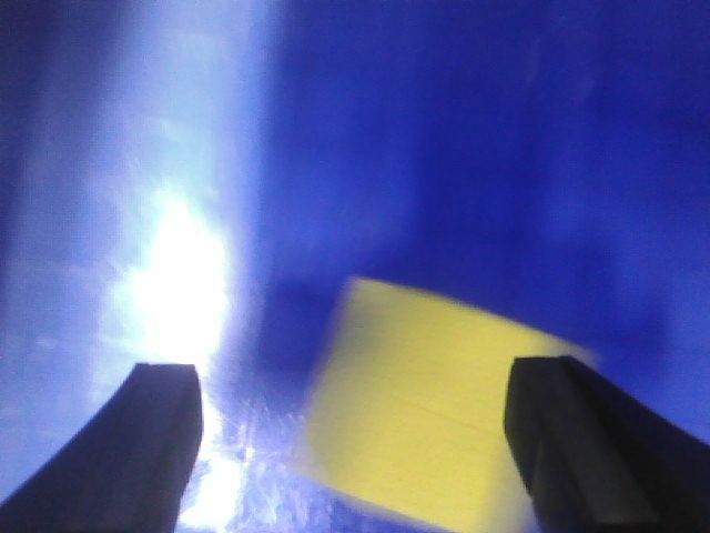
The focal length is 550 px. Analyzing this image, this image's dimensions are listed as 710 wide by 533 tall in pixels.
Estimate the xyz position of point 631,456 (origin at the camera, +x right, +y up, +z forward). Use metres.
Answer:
(0.038, -0.028, 0.075)

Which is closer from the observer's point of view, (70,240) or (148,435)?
(148,435)

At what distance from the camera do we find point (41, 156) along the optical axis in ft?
0.641

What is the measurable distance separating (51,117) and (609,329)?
0.215 metres

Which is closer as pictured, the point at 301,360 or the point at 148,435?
the point at 148,435

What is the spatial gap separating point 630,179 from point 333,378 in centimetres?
13.2

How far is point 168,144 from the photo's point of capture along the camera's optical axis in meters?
0.203

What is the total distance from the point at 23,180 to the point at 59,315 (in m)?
0.049

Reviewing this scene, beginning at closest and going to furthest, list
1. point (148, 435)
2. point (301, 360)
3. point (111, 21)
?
point (148, 435) → point (301, 360) → point (111, 21)

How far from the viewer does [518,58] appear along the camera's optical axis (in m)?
0.211

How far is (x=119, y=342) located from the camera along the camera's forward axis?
0.191 meters

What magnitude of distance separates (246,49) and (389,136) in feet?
0.208

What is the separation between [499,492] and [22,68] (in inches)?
8.55

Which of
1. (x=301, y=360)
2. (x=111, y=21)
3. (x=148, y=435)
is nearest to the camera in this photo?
(x=148, y=435)

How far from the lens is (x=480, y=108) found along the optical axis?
0.210 metres

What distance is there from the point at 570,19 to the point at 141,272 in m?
0.194

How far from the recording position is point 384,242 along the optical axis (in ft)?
0.640

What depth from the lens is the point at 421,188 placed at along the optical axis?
20.1 cm

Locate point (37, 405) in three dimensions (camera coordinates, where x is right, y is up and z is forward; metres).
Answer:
(-0.108, -0.054, 0.188)

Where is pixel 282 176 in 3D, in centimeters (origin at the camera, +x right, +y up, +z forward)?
(-2.6, 2.6, 20.0)

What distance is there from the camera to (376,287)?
0.580 ft

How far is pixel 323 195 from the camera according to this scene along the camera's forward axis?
199 mm

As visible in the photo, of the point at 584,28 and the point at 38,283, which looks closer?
the point at 38,283
